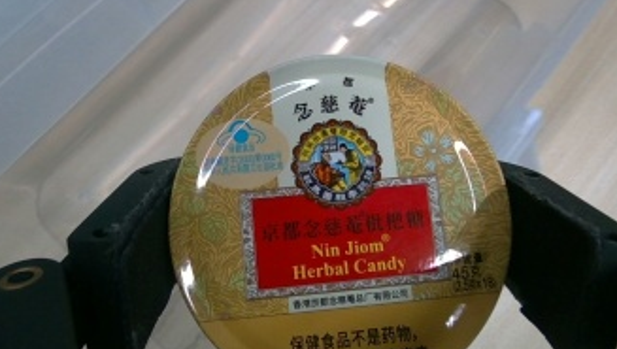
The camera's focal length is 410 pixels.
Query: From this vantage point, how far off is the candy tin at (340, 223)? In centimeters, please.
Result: That's 8.0 centimeters.
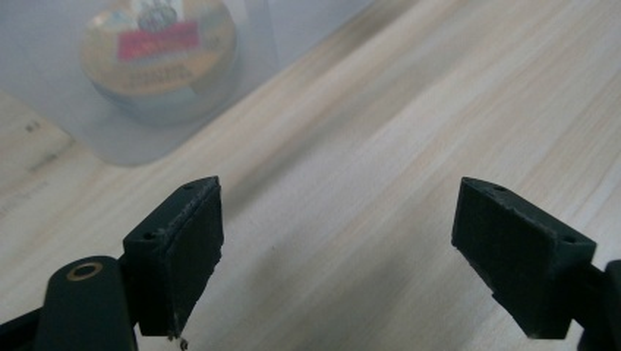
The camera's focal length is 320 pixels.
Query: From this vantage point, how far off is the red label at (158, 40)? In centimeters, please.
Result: That's 14.5 centimeters.
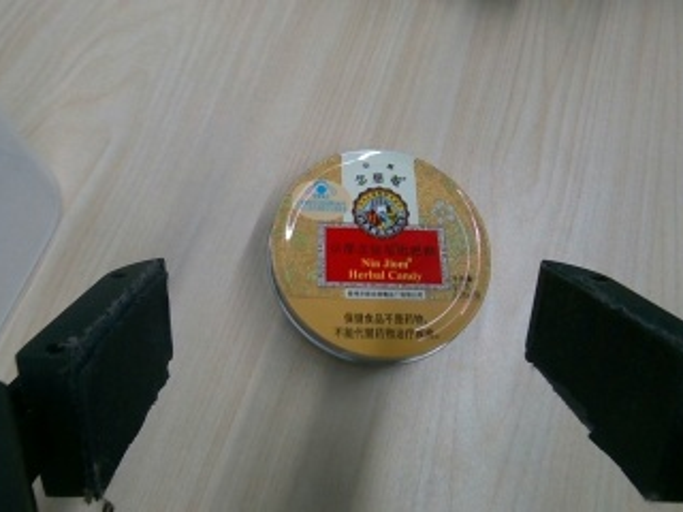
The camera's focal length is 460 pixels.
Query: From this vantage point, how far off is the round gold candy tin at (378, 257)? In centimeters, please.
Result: That's 14.6 centimeters.
